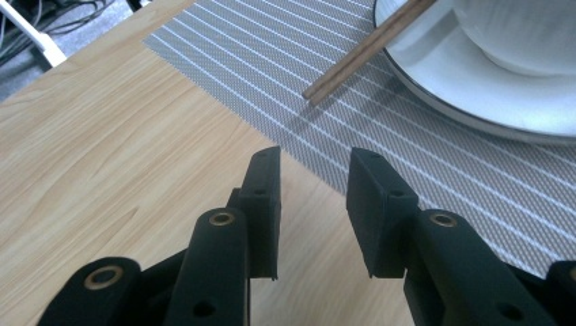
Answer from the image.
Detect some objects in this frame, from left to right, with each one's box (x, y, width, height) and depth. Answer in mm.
- white cable: [0, 0, 65, 67]; 1313 mm
- gray striped placemat: [144, 0, 432, 276]; 228 mm
- wooden chopstick: [303, 0, 132, 106]; 166 mm
- white plate: [375, 0, 201, 145]; 189 mm
- white bowl: [454, 0, 122, 76]; 129 mm

